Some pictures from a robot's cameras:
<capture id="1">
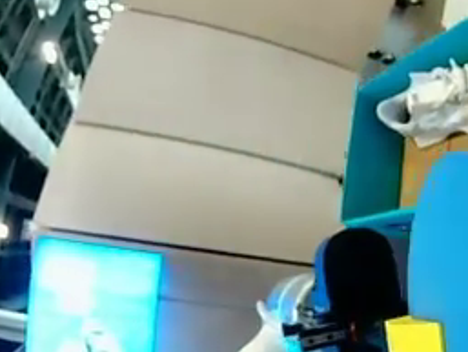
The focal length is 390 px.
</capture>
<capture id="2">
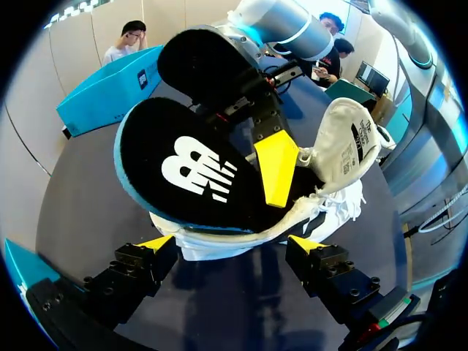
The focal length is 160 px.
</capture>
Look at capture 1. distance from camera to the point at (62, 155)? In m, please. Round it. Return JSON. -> {"value_m": 2.0}
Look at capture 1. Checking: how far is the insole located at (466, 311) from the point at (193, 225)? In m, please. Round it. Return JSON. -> {"value_m": 1.8}
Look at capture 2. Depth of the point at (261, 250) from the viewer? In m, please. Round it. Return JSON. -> {"value_m": 0.2}
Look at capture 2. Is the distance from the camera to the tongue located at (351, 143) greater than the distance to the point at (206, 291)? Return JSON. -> {"value": false}
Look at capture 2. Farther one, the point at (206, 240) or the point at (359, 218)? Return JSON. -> {"value": "point at (359, 218)"}
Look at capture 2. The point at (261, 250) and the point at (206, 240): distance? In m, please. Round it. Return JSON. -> {"value_m": 0.1}
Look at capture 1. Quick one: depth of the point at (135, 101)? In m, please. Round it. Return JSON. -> {"value_m": 2.2}
